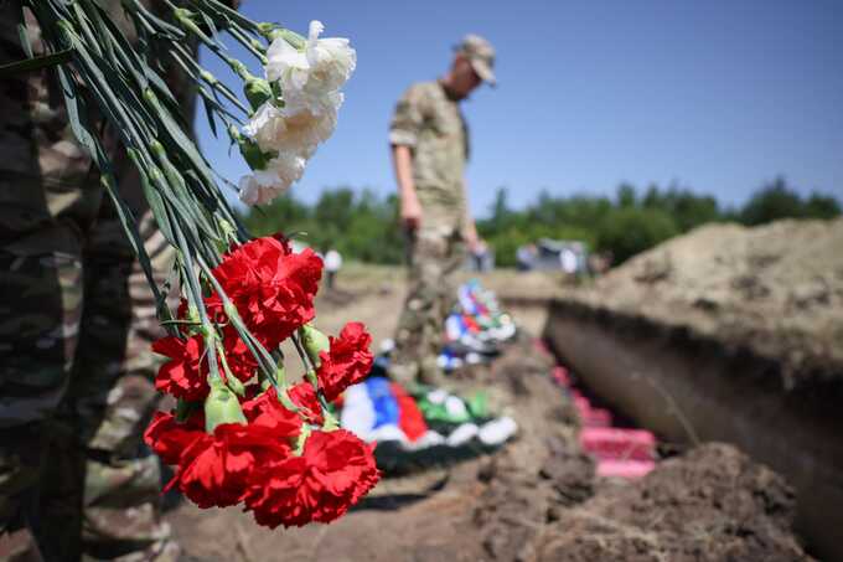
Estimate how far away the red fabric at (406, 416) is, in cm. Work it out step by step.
Endpoints: (392, 381), (416, 442)
True span ≈ 31.8 cm
Span in the image = √((416 - 392)² + (442 - 381)²) = 66 px
Focal length ≈ 540 px
Distance = focal length · true span / span in the image = 540 · 31.8 / 66 = 260.2 cm
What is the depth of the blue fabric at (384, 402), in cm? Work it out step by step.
Endpoints: (377, 376), (385, 426)
True span ≈ 24.6 cm
Span in the image = √((385 - 377)² + (426 - 376)²) = 51 px
Distance = focal length · true span / span in the image = 540 · 24.6 / 51 = 260.5 cm
